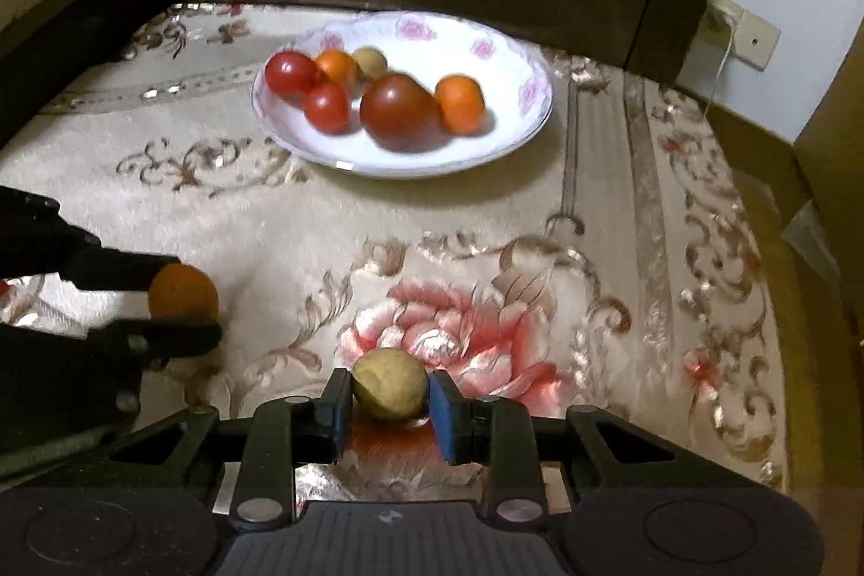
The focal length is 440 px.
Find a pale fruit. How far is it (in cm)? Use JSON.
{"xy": [389, 382], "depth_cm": 13.3}
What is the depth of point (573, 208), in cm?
22.6
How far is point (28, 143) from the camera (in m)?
0.259
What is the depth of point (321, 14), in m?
0.344
